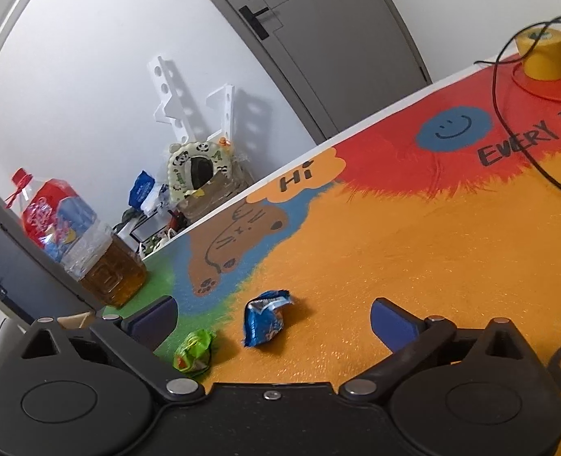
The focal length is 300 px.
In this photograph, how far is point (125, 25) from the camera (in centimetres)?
134.5

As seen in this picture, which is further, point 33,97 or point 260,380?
point 33,97

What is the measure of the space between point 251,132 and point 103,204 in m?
1.32

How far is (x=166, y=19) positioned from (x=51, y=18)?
2.903 ft

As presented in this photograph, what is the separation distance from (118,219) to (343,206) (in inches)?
91.76

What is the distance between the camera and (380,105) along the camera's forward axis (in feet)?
5.59

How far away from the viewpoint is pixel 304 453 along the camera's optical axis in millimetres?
40

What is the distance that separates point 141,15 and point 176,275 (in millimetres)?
1717

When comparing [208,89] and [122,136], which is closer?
[208,89]

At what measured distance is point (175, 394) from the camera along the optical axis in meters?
0.05

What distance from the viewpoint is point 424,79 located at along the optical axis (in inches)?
62.32

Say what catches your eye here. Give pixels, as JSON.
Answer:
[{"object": "yellow tape roll", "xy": [544, 55]}]

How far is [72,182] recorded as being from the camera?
197.6 centimetres

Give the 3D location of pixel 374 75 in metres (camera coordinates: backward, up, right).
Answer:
(-1.594, 0.905, 0.565)

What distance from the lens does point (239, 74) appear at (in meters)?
1.60

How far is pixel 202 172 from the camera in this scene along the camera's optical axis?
1.64m

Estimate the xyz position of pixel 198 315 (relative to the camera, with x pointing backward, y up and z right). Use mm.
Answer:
(-324, -99, -91)

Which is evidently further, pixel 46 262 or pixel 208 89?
pixel 46 262
